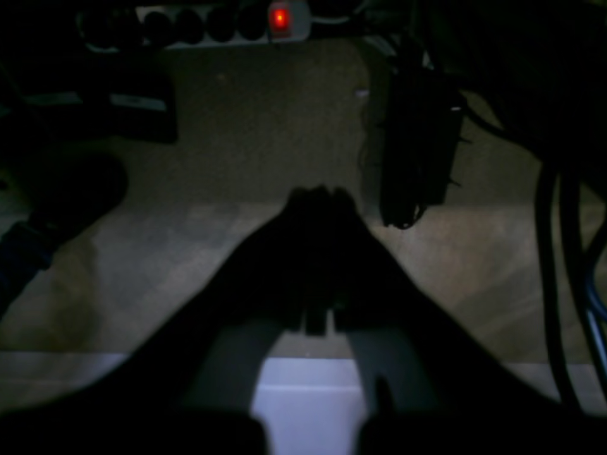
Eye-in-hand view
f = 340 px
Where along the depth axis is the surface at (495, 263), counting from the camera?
About 32.3 in from the camera.
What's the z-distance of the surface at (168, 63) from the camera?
The depth is 22.4 in.
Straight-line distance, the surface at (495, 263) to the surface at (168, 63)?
32.0 in or so.
